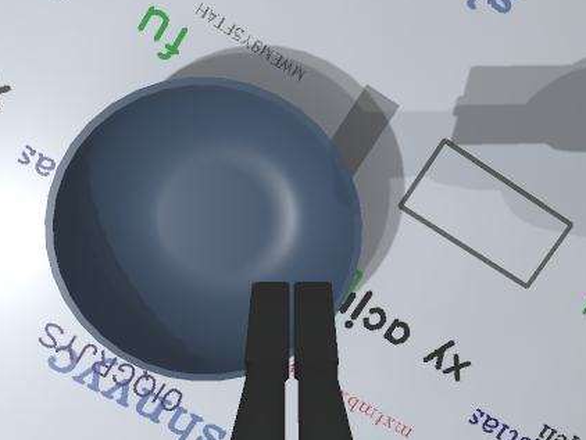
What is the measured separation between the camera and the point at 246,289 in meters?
0.262

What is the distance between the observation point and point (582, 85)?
0.829 ft

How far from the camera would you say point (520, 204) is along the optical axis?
26.5cm

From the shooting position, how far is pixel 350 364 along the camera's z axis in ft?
0.917

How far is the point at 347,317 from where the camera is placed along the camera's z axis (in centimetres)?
27.4

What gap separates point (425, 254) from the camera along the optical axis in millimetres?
268

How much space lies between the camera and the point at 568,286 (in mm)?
276

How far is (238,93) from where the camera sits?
0.722ft

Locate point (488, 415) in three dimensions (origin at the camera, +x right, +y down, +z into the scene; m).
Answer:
(0.097, 0.097, 0.290)

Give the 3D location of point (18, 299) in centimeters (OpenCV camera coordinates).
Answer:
(-12.3, 3.5, 26.4)

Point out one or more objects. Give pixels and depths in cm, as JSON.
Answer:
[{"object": "bowl", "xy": [196, 221], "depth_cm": 25.5}]
